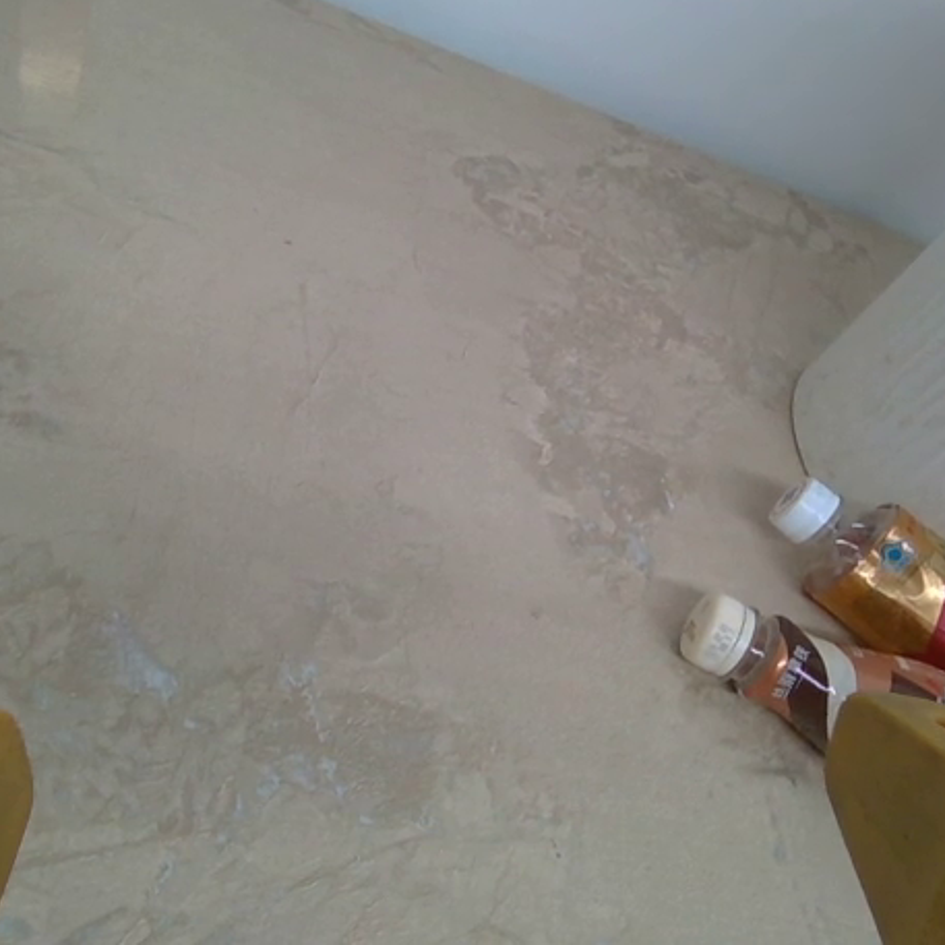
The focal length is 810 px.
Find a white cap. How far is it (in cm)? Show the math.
Location: (809, 505)
Edges: (782, 532), (828, 487)
Apparent size = sqrt((828 - 782)^2 + (532 - 487)^2) = 64 px
Physical size ≈ 3.0 cm
Depth = focal length * physical size / apparent size = 810 * 3.0 / 64 = 38.0 cm
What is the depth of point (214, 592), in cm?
28.6
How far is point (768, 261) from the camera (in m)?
0.589
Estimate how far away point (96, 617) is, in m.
0.266
